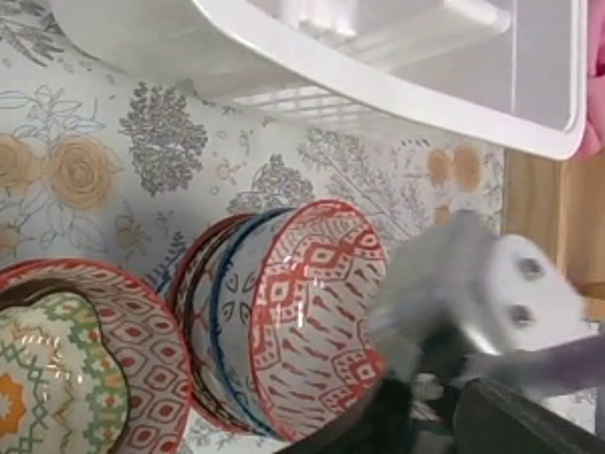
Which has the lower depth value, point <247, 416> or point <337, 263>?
Point <247, 416>.

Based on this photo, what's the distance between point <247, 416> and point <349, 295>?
Somewhere around 10.1cm.

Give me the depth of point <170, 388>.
Looks like 35.5cm.

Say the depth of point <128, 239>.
I'd estimate 42.8cm.

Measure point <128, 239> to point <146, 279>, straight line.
About 2.5cm apart.

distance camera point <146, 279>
It's roughly 43.4cm from the lens.

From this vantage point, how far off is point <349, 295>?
The depth is 42.9cm.

